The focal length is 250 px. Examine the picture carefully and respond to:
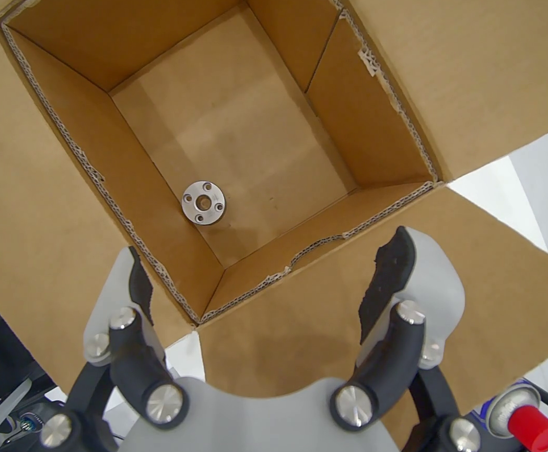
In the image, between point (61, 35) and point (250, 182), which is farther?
point (250, 182)

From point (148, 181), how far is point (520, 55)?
1.115ft

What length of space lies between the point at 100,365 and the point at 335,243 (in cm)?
16.9

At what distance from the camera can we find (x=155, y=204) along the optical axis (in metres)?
0.26

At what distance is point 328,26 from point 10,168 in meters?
0.28

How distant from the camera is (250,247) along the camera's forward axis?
0.35 metres

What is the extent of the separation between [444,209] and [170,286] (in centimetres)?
21.9

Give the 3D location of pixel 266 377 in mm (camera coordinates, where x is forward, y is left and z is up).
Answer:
(154, 6, -97)

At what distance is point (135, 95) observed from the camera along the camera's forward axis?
1.054ft

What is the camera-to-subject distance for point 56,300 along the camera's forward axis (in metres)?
0.18

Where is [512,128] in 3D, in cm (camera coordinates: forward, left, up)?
(16.7, -16.7, 6.9)

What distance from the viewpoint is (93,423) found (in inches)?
2.48

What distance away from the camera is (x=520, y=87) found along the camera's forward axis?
15.8 cm

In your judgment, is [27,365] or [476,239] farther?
[27,365]

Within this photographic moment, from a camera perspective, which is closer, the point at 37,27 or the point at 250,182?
the point at 37,27

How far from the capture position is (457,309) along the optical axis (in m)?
0.08

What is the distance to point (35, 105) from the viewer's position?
174mm

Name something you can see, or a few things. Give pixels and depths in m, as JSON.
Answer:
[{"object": "flat metal disc", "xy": [203, 204], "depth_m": 0.326}, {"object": "box", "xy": [106, 139], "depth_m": 0.241}]
